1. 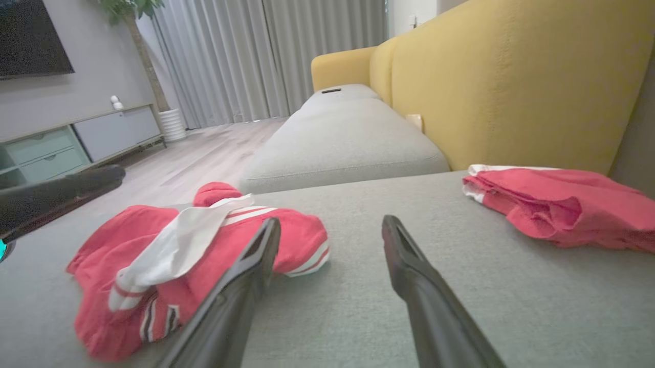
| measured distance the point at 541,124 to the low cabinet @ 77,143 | 2.779 m |
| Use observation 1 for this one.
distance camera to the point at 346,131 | 0.778 m |
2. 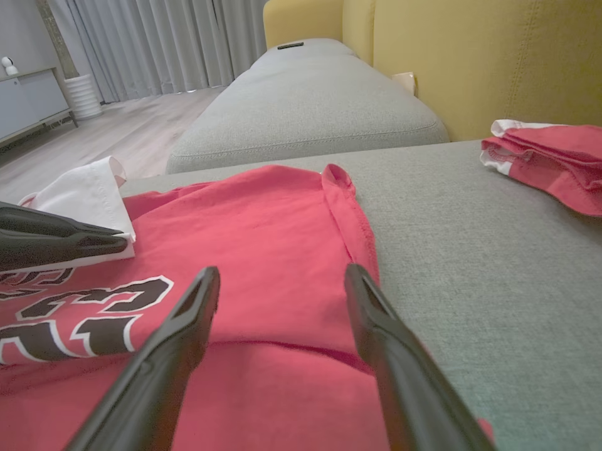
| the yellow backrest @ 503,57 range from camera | 0.486 m |
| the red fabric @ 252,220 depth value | 0.228 m |
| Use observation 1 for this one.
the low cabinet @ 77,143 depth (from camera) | 1.888 m |
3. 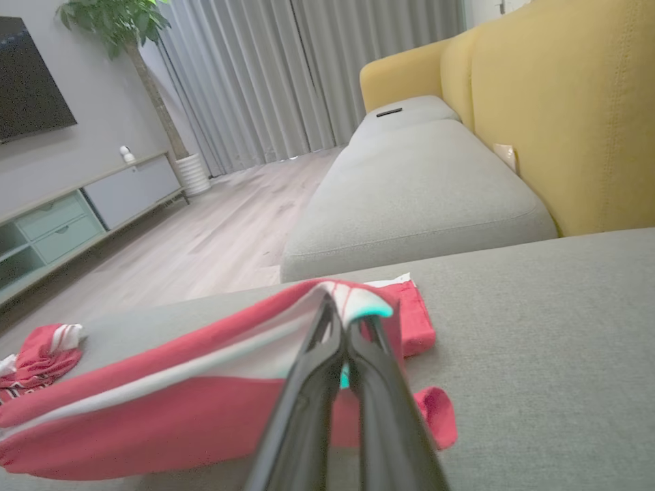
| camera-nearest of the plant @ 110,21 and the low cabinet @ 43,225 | the low cabinet |
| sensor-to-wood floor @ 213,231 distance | 2.270 m |
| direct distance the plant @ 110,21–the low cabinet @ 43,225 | 1.913 m |
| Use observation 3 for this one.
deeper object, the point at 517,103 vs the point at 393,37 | the point at 393,37 |
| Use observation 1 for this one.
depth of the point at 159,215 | 0.317 m |
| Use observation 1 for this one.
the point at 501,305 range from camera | 0.189 m |
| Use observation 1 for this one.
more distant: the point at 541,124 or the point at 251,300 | the point at 541,124 |
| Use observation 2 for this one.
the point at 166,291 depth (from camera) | 0.165 m |
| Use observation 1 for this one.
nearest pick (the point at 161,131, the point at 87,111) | the point at 87,111 |
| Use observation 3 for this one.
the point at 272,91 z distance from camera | 3.737 m |
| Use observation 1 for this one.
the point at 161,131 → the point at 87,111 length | 0.661 m |
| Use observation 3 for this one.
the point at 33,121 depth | 2.322 m |
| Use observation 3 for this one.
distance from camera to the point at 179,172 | 3.294 m |
